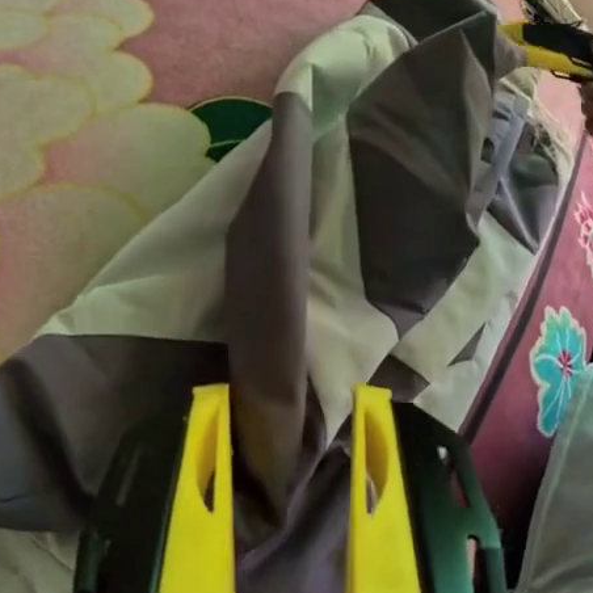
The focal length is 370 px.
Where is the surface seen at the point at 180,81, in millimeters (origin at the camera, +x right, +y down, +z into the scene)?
(-106, -208, 320)

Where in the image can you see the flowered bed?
(53,79)

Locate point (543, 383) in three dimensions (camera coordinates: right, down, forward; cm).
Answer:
(34.1, 10.1, 43.1)

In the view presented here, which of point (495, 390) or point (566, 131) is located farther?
point (566, 131)

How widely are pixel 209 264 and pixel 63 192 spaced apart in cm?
14.7

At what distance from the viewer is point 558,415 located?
1.433ft

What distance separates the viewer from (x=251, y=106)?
33.8 centimetres

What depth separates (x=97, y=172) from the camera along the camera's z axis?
273 mm

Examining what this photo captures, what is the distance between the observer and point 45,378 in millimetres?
169

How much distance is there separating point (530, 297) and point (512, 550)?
0.340 metres

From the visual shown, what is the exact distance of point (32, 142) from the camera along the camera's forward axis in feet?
0.848

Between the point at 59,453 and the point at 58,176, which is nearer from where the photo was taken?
the point at 59,453

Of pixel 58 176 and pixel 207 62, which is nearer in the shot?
pixel 58 176

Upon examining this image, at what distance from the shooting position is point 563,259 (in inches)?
20.06

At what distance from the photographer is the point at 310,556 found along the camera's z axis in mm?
195

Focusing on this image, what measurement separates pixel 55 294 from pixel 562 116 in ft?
3.025

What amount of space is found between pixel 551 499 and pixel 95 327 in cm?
49.4

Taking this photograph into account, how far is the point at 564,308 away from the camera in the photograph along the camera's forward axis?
0.486 meters
